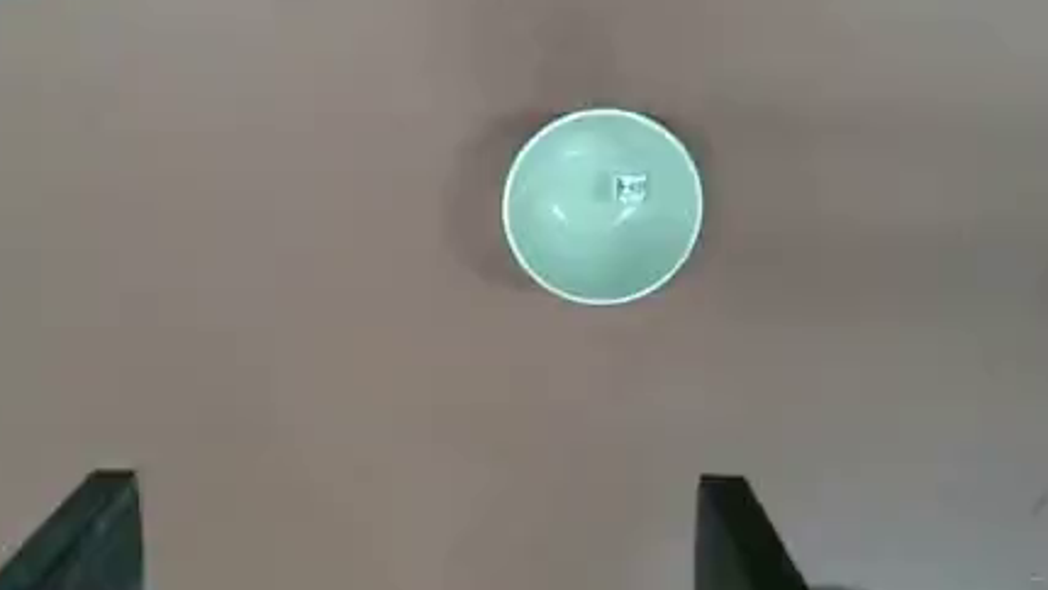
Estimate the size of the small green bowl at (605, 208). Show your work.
Physical size ≈ 12.4 cm
Edge pixels: (504, 221), (702, 192)
Apparent size = sqrt((702 - 504)^2 + (221 - 192)^2) = 200 px
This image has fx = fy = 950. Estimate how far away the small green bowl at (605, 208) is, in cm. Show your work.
Depth = focal length * physical size / apparent size = 950 * 12.4 / 200 = 58.9 cm
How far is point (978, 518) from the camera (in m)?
0.657
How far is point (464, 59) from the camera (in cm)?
61.3
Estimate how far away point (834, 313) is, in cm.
63.5
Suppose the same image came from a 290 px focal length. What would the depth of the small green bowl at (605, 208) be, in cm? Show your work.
Depth = focal length * physical size / apparent size = 290 * 12.4 / 200 = 18.0 cm
